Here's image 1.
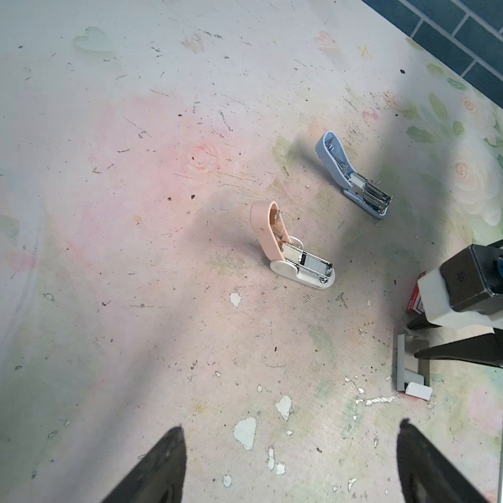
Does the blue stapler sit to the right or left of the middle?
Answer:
right
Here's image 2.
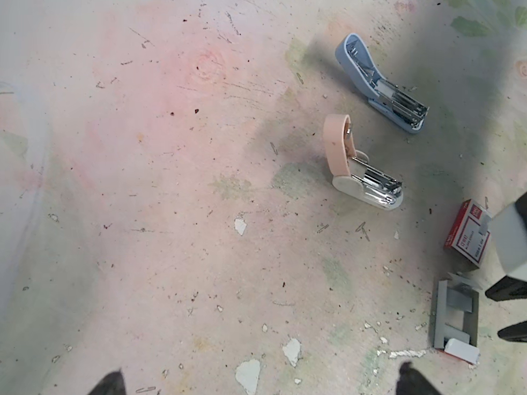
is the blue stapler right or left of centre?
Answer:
right
